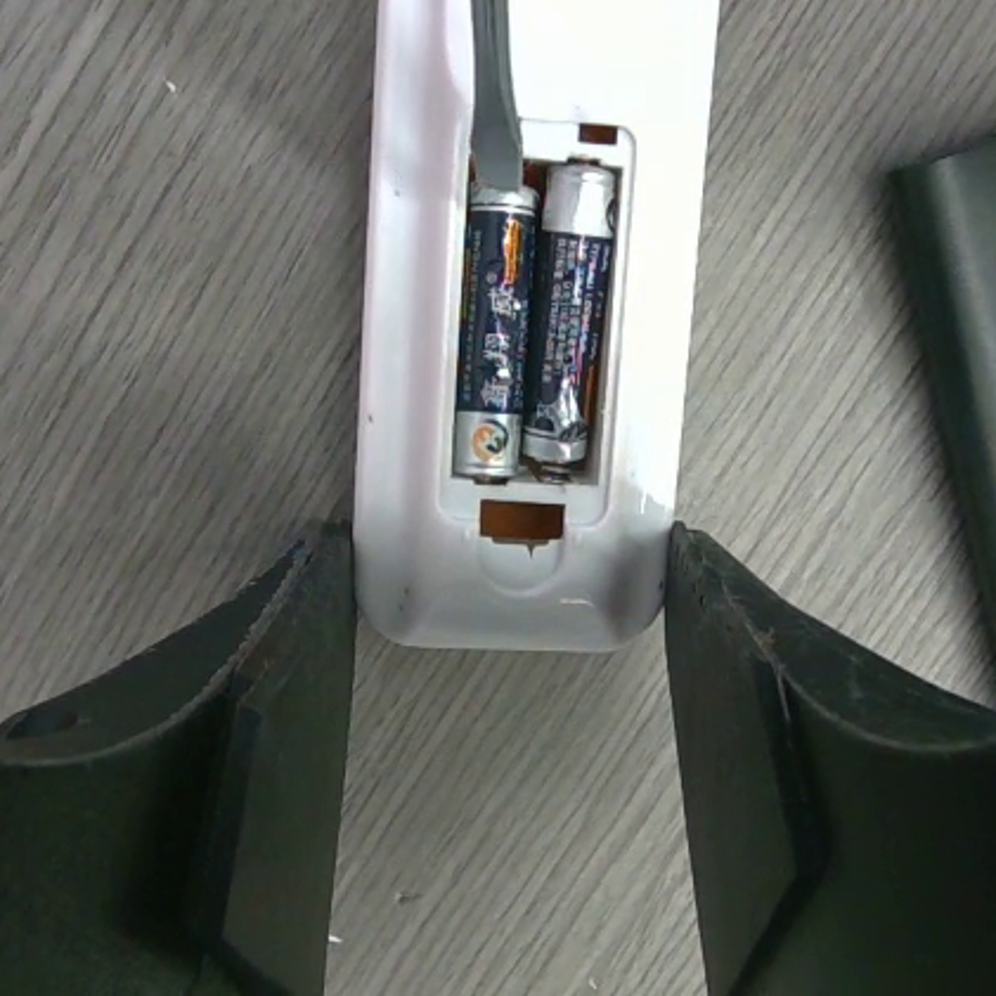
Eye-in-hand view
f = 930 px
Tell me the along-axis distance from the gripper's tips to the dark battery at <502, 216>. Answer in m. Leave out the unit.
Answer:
0.025
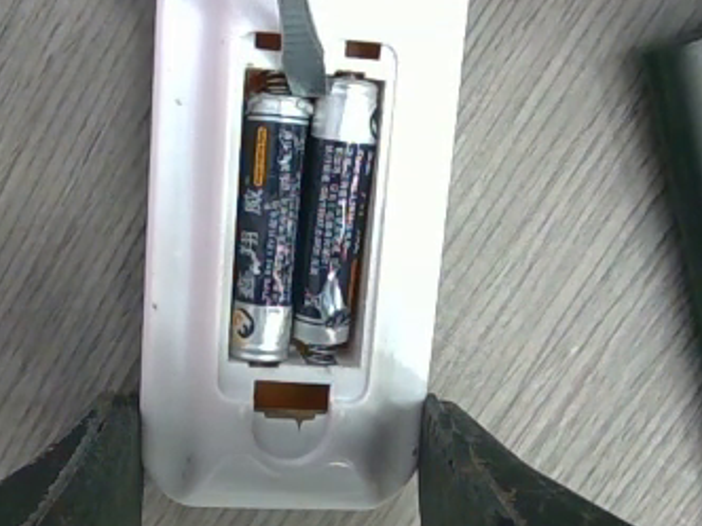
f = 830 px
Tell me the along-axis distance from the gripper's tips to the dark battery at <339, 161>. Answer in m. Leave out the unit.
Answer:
0.019
